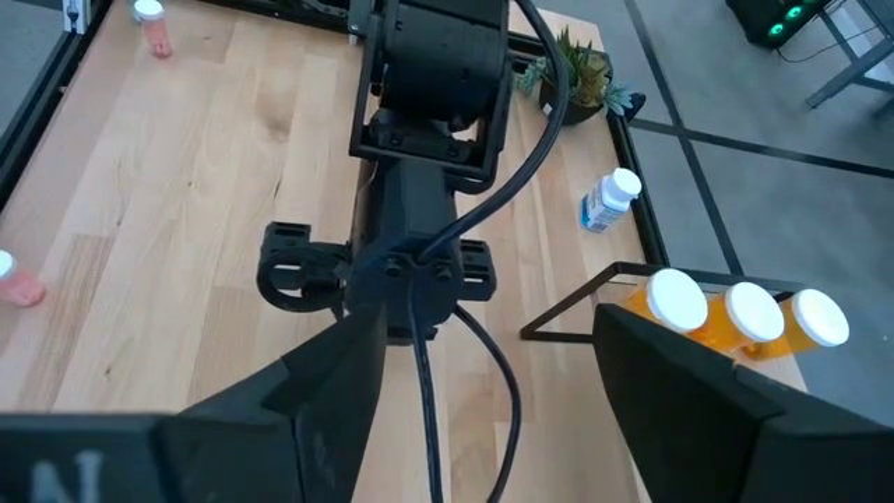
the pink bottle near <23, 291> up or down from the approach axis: Down.
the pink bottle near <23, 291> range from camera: 36.5 centimeters.
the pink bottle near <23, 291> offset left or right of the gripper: Left 36.0 centimeters.
